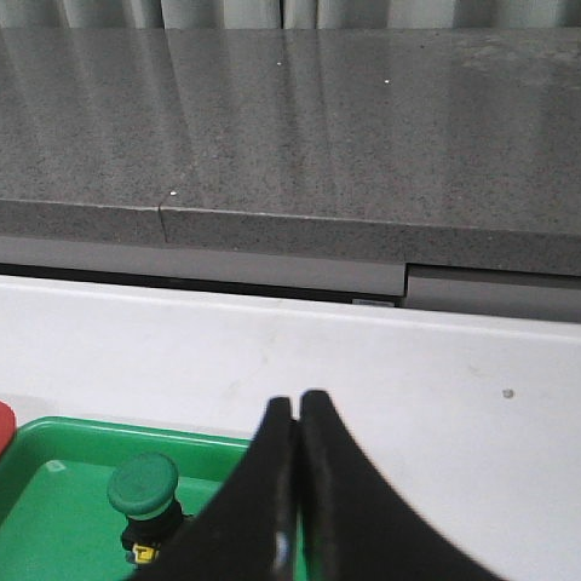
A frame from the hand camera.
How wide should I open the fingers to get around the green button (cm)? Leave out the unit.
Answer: 4
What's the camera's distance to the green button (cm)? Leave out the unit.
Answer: 33
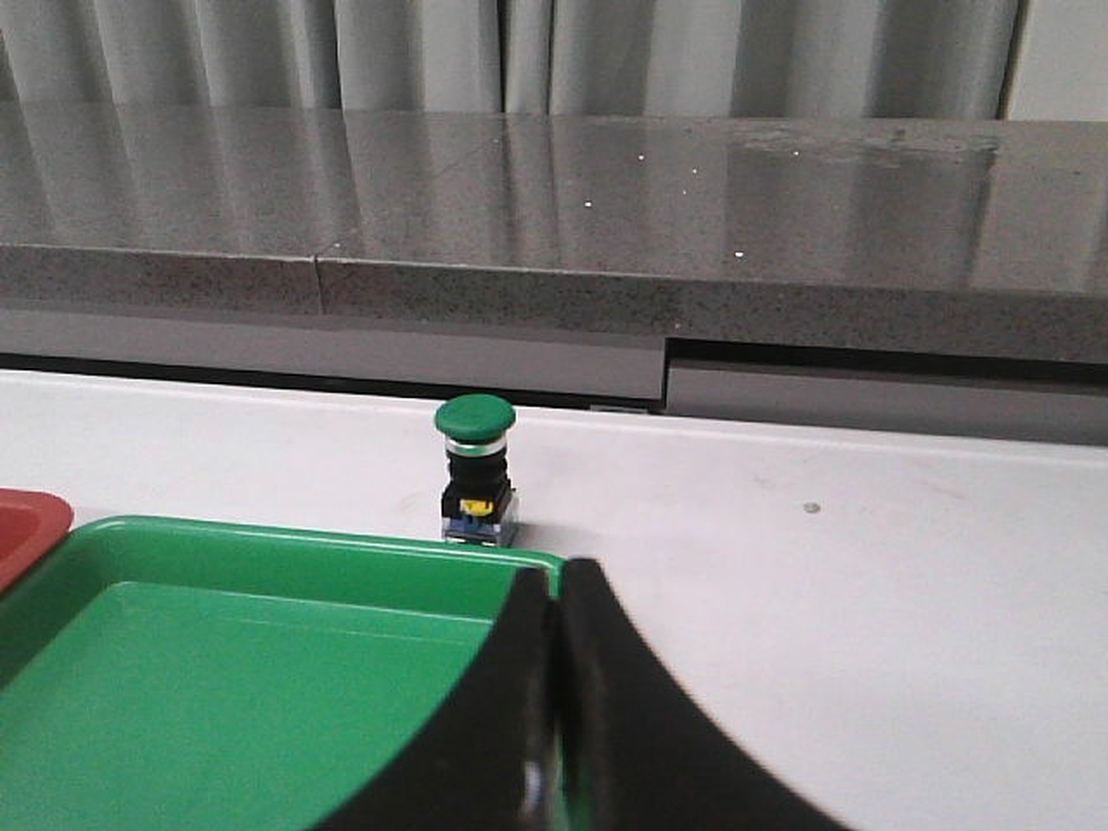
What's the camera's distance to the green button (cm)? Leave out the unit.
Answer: 39
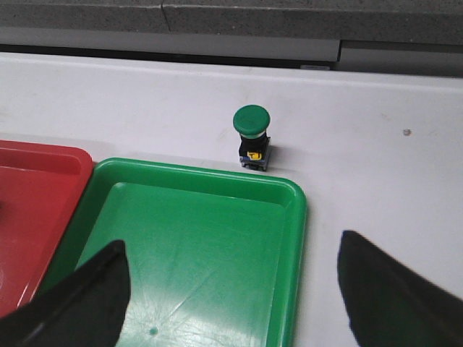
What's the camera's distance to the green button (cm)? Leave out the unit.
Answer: 36
